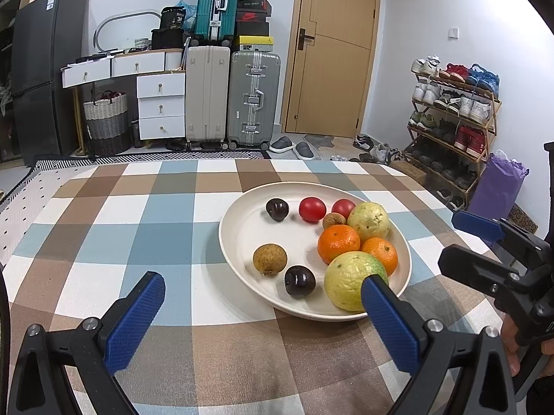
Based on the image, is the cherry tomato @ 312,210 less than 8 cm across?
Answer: Yes
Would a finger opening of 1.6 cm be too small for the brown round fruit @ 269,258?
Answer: Yes
